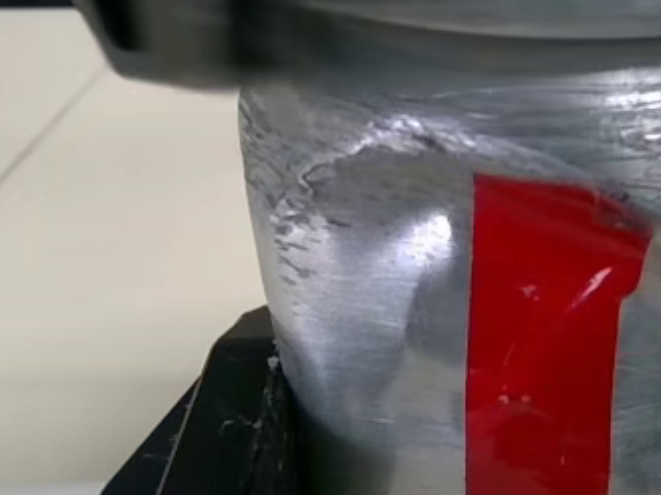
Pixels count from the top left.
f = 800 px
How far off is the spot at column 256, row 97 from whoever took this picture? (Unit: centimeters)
Approximately 6.4 cm
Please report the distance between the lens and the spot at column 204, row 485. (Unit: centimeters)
Approximately 6.5 cm
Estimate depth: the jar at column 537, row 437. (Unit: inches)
Approximately 2.3 in
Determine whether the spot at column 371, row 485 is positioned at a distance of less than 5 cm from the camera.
No
